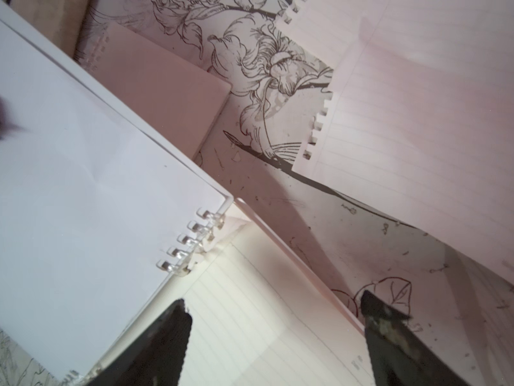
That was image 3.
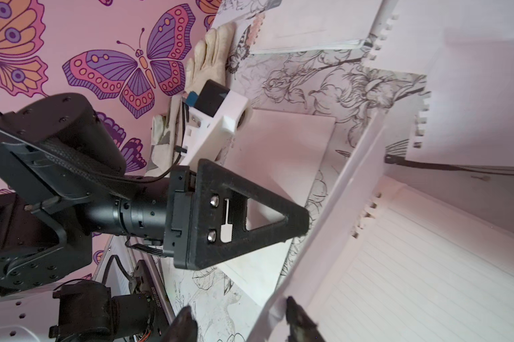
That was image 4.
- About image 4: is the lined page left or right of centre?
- right
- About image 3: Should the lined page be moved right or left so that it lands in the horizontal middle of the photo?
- left
